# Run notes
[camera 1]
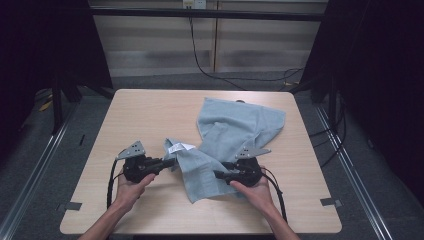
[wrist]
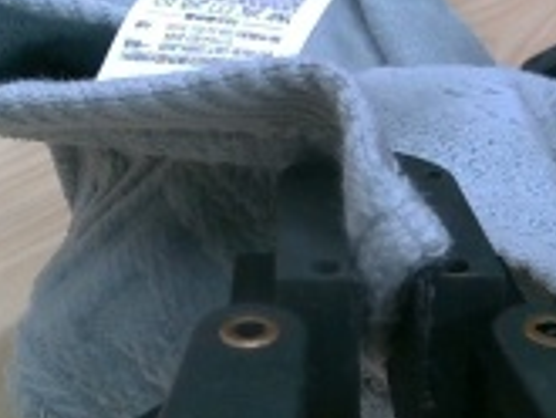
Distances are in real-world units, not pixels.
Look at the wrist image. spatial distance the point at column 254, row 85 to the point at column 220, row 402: 0.045 metres
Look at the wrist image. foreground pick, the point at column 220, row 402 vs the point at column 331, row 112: the point at column 220, row 402
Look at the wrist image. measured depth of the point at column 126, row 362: 0.140 metres
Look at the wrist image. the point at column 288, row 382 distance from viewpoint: 0.064 metres
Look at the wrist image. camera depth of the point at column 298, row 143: 0.104 metres
